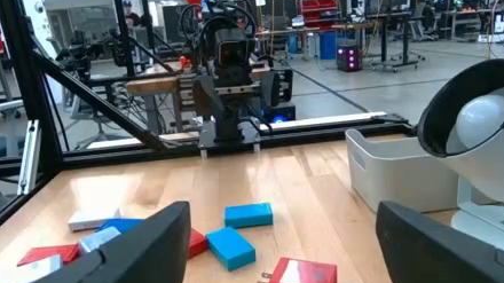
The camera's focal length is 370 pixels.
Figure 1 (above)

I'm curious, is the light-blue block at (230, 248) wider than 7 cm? No.
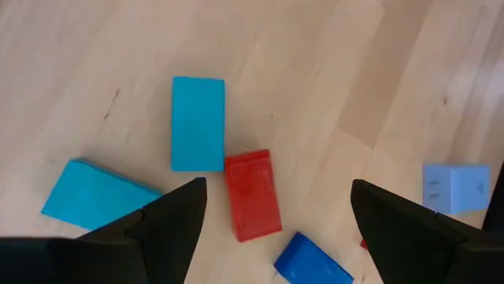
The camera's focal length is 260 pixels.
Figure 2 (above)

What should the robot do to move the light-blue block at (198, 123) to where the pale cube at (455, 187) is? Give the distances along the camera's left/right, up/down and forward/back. Right 22.9 cm, down 5.5 cm, forward 6.7 cm.
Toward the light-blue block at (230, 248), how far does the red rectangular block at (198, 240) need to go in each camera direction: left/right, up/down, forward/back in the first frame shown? Right 3.9 cm, down 0.3 cm, back 2.1 cm.
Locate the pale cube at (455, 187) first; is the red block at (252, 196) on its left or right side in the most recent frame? Left.
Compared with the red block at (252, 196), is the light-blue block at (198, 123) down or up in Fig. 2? Up.
